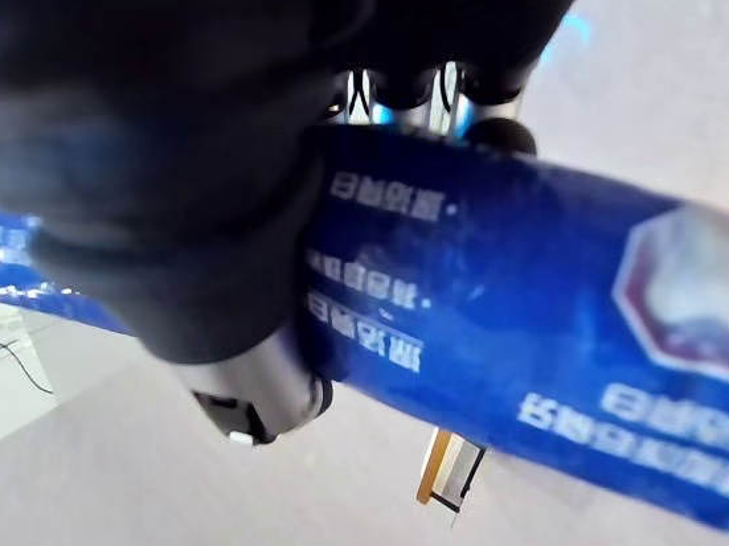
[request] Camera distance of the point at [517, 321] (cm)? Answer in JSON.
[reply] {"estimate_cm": 7.1}
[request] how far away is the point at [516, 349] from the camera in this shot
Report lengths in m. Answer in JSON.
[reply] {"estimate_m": 0.070}
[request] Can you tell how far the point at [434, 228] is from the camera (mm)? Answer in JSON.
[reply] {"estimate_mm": 77}
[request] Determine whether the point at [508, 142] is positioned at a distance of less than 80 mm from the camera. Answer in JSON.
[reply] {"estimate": false}
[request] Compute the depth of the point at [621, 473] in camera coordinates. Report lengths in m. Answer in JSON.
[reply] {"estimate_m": 0.067}
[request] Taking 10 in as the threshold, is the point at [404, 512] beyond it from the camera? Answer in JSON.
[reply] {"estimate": true}
